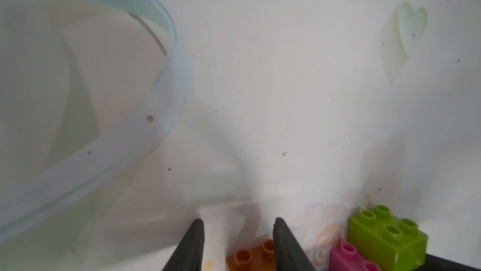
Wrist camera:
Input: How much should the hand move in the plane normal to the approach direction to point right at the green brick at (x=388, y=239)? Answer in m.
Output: 0.096 m to the right, 0.033 m down
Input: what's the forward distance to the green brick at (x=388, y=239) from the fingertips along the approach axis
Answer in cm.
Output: About 1.7 cm
